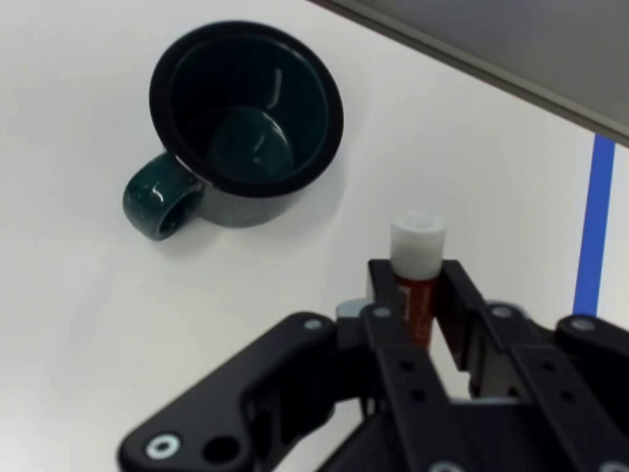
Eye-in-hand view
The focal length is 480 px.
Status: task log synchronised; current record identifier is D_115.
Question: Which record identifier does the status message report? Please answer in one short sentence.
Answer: The reported record identifier is D_115.

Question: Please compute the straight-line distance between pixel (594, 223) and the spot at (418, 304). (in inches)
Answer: 12.6 inches.

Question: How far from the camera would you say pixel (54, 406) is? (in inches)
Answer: 11.1 inches.

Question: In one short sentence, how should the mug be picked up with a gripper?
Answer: Grasp it gently by the handle or the rim and keep it upright.

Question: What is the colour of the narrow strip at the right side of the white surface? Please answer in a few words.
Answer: Bright blue.

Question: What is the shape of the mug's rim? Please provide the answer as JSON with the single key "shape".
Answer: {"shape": "circular"}

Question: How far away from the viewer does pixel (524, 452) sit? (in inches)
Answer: 3.3 inches.

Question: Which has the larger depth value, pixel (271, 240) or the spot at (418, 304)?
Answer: Pixel (271, 240).

